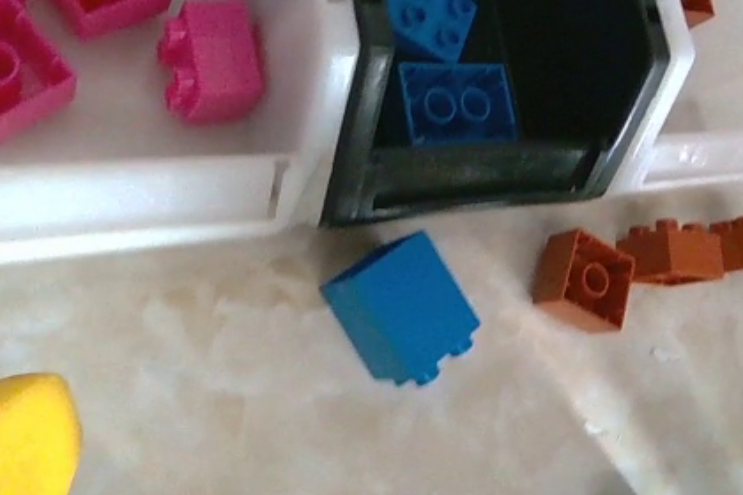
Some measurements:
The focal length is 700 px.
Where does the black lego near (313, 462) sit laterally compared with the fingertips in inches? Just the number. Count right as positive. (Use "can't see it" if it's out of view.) can't see it
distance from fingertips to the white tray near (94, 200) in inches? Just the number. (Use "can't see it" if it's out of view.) 4.9
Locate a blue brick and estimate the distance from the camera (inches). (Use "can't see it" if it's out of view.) (400, 306), 8.8 inches
